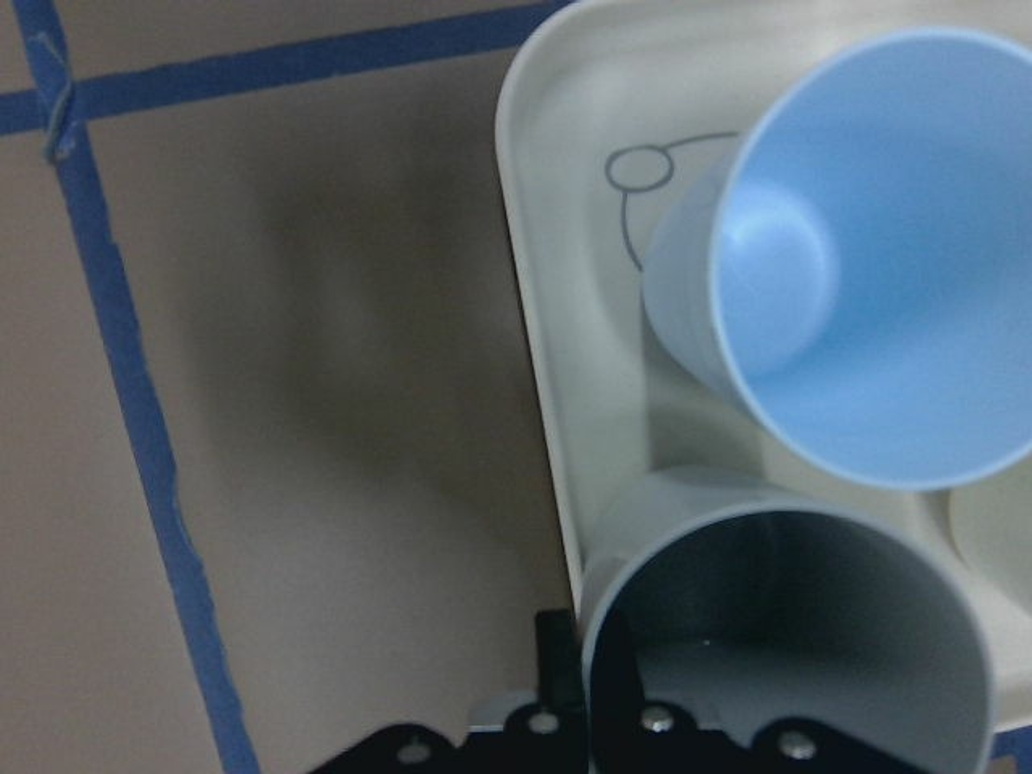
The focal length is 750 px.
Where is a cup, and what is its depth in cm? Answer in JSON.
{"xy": [836, 281], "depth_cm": 19.8}
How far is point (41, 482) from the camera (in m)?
0.195
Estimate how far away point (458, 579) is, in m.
0.209
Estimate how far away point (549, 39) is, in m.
0.187
